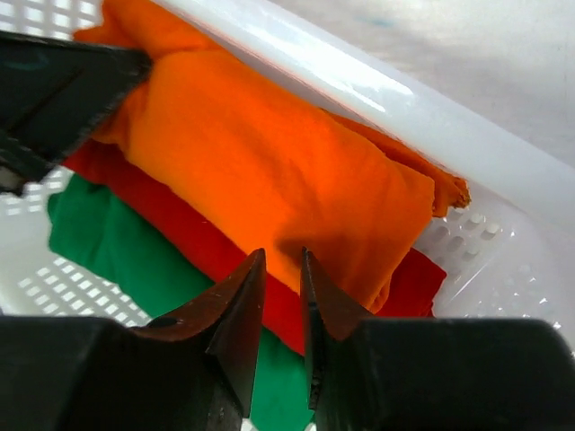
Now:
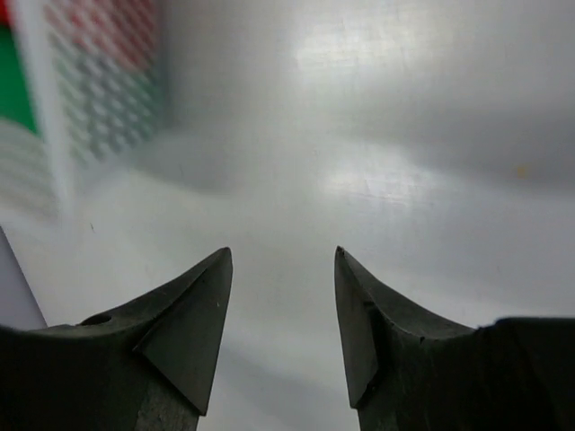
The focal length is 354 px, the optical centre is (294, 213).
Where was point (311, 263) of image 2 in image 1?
hidden
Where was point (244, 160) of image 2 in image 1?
hidden
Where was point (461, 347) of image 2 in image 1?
on the gripper
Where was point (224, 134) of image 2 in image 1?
hidden
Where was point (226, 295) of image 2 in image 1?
on the gripper
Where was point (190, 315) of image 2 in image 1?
on the gripper
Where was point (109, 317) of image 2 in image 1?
on the gripper
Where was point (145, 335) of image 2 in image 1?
on the gripper
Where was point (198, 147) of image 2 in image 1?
hidden
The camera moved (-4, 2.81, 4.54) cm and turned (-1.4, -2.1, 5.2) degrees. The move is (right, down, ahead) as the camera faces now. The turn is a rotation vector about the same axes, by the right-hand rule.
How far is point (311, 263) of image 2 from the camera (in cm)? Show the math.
In image 1: hidden, so can't triangulate
Estimated depth ≈ 24.8 cm
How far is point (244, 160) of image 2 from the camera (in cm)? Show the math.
In image 1: hidden, so can't triangulate
Estimated depth ≈ 23.8 cm
